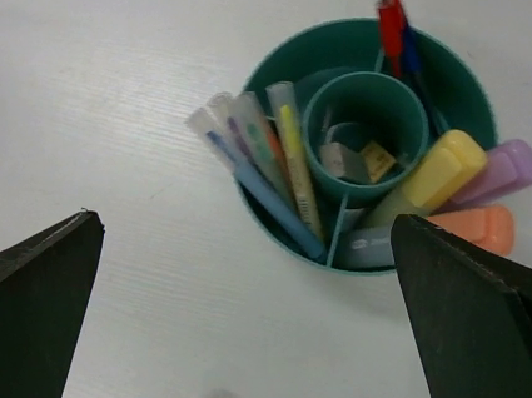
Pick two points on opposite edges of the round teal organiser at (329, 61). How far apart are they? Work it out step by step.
Physical span ~ 14.5 cm
Edge pixels: (329, 268), (345, 20)
Span in the image = sqrt((345 - 329)**2 + (268 - 20)**2) = 249 px
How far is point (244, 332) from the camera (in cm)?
35.0
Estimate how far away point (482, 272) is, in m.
0.093
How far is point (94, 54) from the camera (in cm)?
41.3
